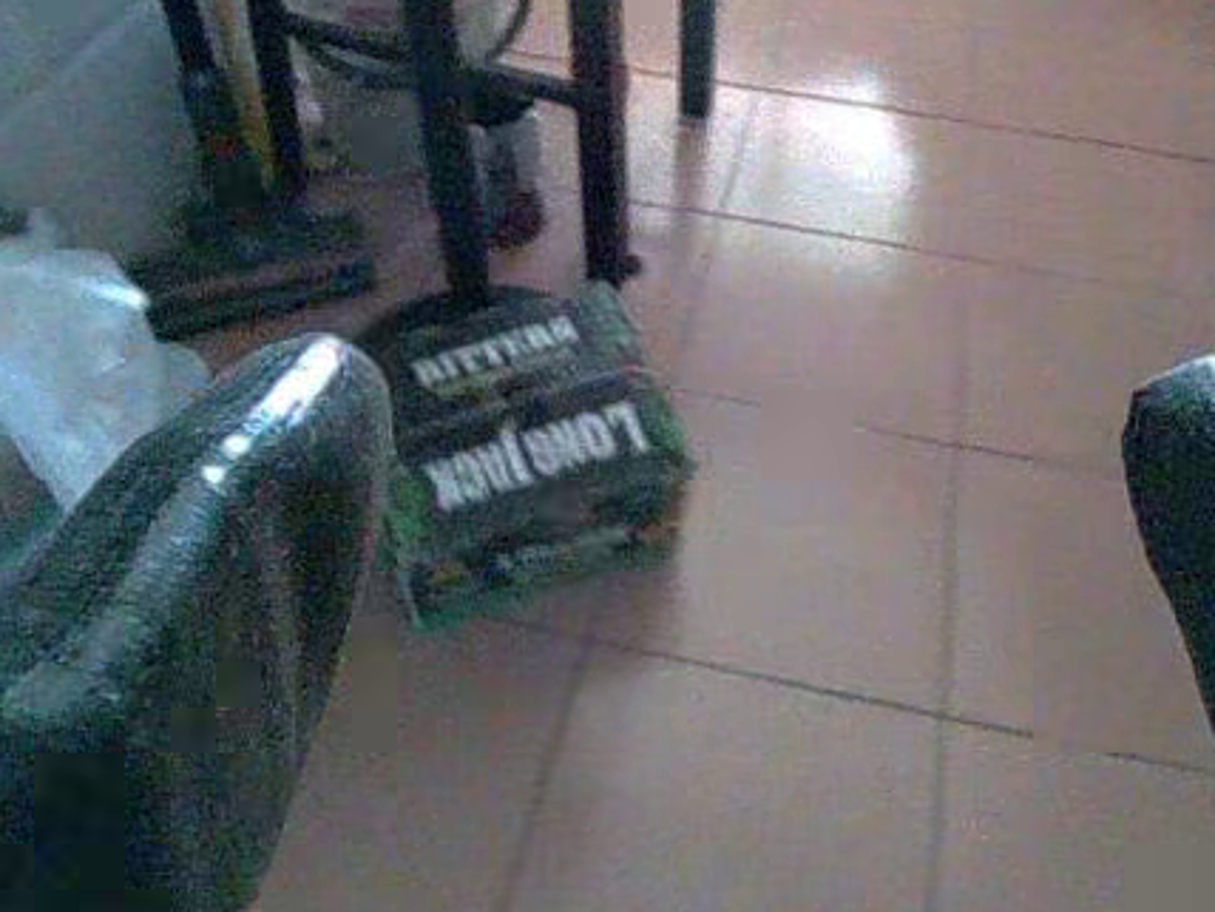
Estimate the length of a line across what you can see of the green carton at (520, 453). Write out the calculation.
True span ≈ 21.8 cm
Edges: (477, 313), (561, 581)
Span in pixels = √((561 - 477)² + (581 - 313)²) = 281 px
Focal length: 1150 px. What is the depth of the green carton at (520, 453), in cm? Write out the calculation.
Depth = focal length × true span / span in pixels = 1150 × 21.8 / 281 = 89.2 cm
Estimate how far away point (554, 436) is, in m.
0.845
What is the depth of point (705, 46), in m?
1.328
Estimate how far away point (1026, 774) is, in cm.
82.3
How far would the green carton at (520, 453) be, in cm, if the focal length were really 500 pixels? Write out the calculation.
Depth = focal length × true span / span in pixels = 500 × 21.8 / 281 = 38.8 cm
